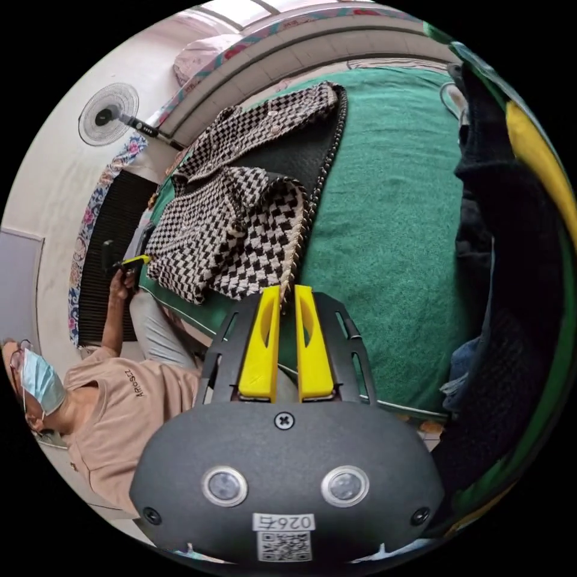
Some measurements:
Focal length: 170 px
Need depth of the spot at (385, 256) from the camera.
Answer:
203 millimeters
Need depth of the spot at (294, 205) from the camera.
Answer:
255 millimeters
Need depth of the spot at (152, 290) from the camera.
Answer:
649 millimeters
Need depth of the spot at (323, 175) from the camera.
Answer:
251 millimeters
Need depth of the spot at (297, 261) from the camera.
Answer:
246 millimeters
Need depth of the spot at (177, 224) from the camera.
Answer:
520 millimeters
